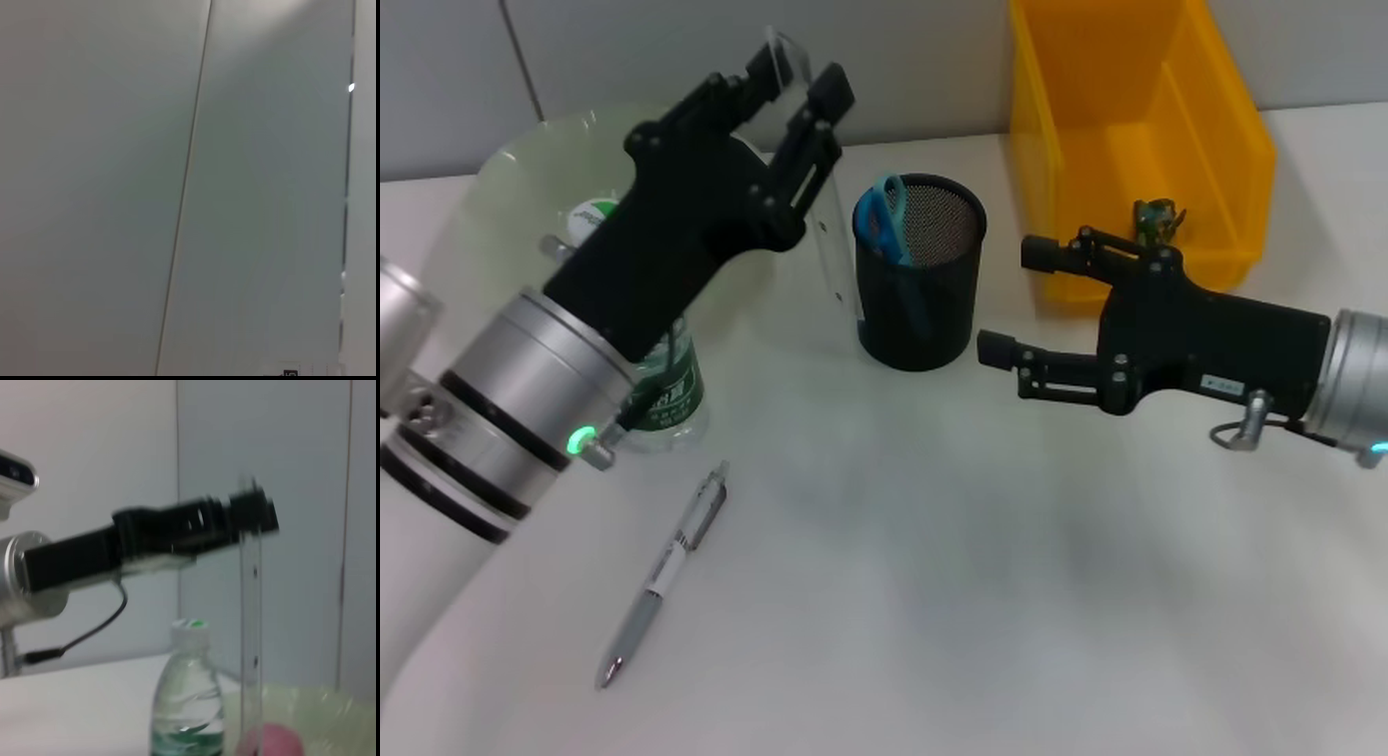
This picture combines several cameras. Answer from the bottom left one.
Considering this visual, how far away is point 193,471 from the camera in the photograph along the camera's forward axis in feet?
2.781

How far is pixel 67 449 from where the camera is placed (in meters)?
0.792

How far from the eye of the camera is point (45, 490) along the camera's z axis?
2.577 ft

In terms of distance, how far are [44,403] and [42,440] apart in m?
0.058

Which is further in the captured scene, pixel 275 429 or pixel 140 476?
pixel 140 476

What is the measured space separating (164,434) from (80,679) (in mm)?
453

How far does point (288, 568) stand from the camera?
2.154 ft

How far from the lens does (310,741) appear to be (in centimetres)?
54.5

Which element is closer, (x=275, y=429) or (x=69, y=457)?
(x=275, y=429)

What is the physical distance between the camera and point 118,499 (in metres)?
0.844

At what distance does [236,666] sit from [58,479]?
425 mm

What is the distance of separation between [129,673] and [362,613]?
414mm

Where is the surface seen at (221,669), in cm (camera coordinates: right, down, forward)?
(5.7, 17.5, 81.4)

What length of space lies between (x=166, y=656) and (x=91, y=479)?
0.355 meters

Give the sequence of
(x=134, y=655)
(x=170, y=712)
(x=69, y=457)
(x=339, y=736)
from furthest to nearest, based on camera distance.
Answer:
1. (x=134, y=655)
2. (x=69, y=457)
3. (x=339, y=736)
4. (x=170, y=712)

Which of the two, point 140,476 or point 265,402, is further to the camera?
point 140,476

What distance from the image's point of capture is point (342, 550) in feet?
1.885

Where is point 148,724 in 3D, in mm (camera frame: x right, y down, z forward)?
(-50, 200, 610)

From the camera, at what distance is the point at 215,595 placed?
81.7 centimetres

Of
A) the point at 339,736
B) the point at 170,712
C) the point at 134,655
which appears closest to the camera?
the point at 170,712

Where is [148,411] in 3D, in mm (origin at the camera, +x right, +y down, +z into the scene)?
(-70, -277, 847)

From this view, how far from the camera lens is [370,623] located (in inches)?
21.54

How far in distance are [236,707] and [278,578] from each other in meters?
0.206
